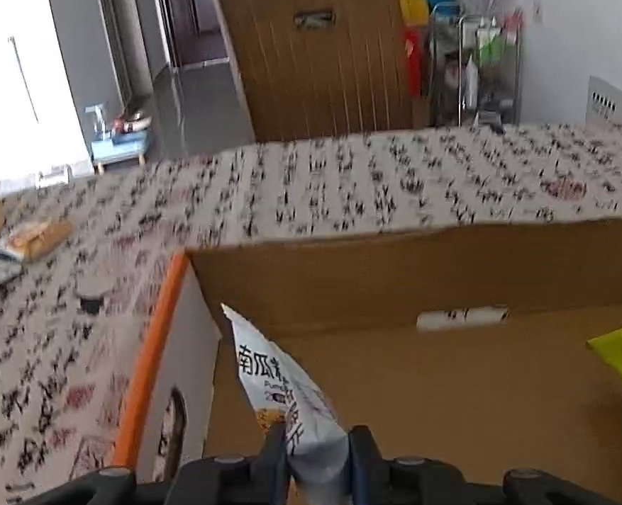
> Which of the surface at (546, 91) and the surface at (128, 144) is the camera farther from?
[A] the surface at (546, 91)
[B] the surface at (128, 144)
[B]
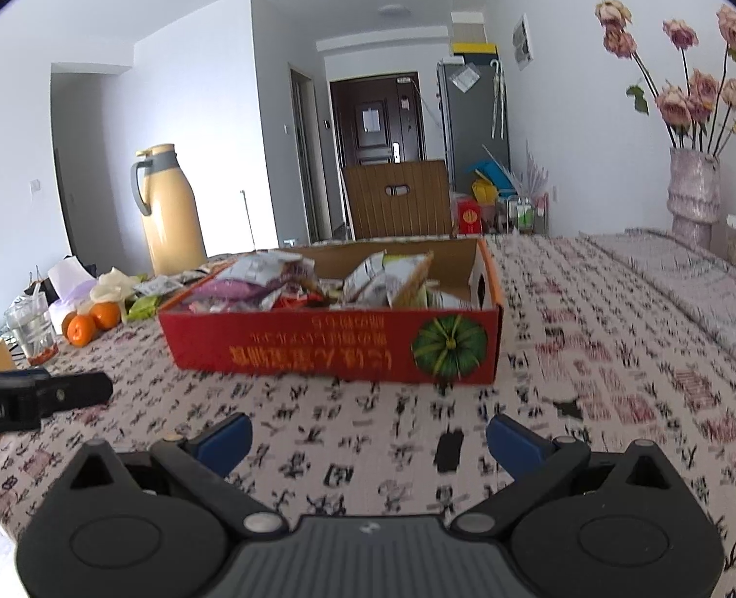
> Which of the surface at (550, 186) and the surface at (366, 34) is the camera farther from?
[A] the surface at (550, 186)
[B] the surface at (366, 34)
[B]
